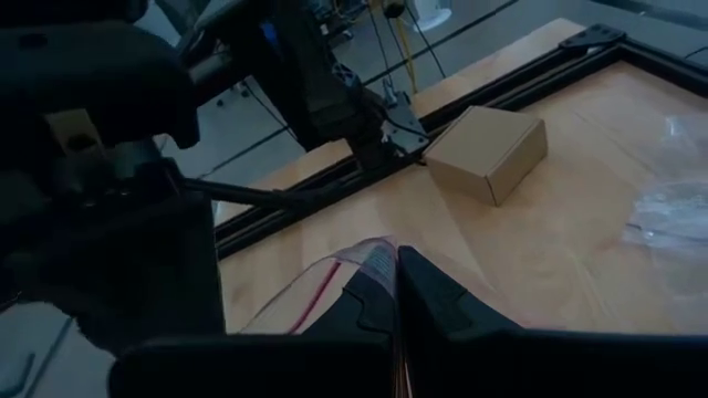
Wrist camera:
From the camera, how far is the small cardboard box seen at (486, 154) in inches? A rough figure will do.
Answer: about 16 in
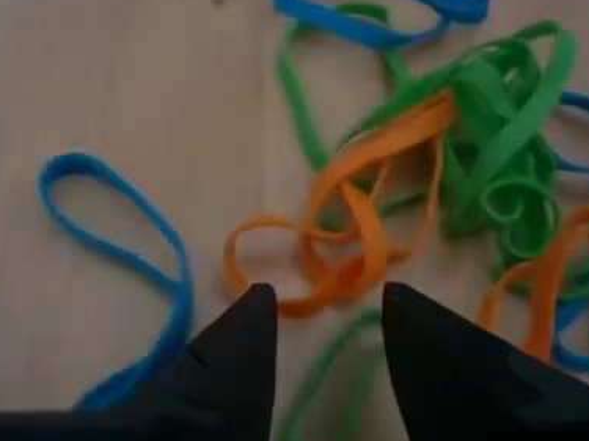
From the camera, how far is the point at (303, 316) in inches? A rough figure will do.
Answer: about 5 in
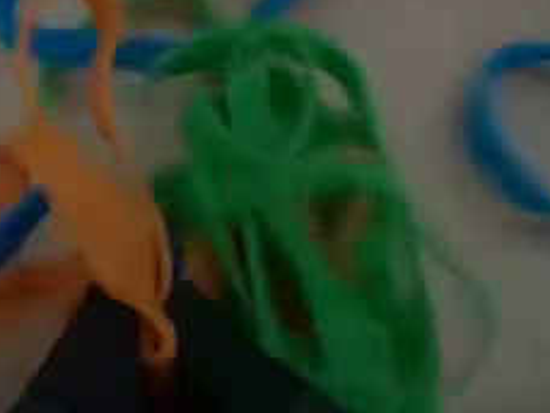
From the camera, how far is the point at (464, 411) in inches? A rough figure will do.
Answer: about 5 in
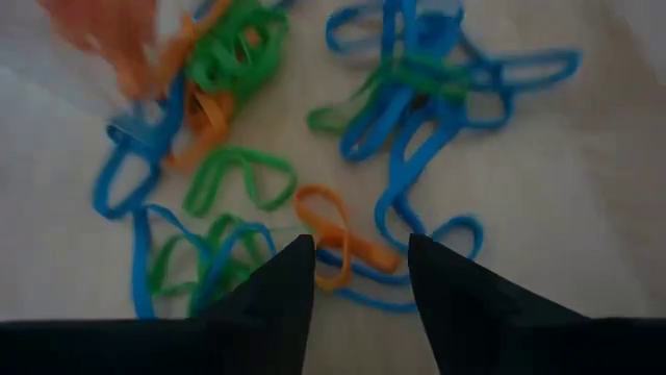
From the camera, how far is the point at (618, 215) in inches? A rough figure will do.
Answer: about 5 in
